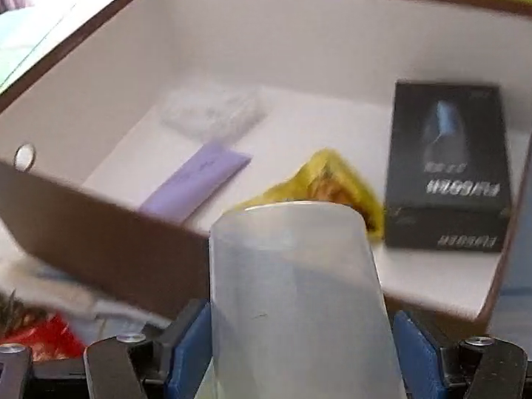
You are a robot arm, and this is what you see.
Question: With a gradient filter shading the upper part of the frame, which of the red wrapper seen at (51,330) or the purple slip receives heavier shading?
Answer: The purple slip

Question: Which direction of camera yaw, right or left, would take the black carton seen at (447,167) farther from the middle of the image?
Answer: Left

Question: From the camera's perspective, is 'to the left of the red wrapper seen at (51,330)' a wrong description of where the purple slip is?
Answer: Yes

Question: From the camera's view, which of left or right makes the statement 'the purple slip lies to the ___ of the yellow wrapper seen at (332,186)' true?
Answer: Left

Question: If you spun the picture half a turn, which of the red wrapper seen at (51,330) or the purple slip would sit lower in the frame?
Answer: The purple slip

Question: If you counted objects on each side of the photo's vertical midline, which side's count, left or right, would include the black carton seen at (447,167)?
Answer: Right

